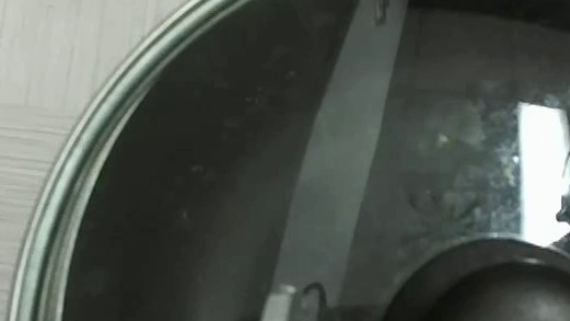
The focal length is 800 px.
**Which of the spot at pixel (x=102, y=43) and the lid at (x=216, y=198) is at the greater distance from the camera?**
The spot at pixel (x=102, y=43) is farther.

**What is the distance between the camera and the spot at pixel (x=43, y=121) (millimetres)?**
It's roughly 349 millimetres from the lens.

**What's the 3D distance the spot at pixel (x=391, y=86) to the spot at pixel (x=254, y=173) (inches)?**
I'd say 1.9 inches.

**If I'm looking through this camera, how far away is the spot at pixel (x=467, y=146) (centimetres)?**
The depth is 22.6 centimetres.

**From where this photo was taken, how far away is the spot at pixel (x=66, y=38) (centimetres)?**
It's roughly 35.6 centimetres from the lens.

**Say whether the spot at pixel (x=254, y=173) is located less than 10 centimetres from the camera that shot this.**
no

